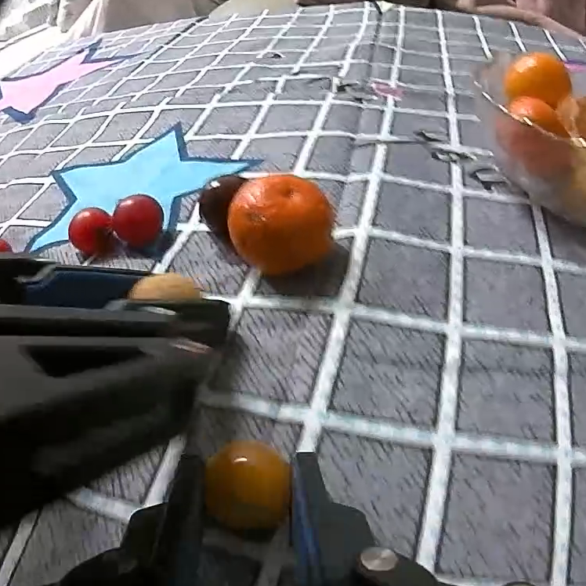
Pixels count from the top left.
In the wrist camera image, does the grey checked cloth @ (537, 399) need to be moved right or left to be at the orange @ (280, 218)? Left.
Is the orange @ (280, 218) under 5 cm across? Yes.
Compared to the grey checked cloth @ (537, 399), is the orange @ (280, 218) down or up on screen? Up.
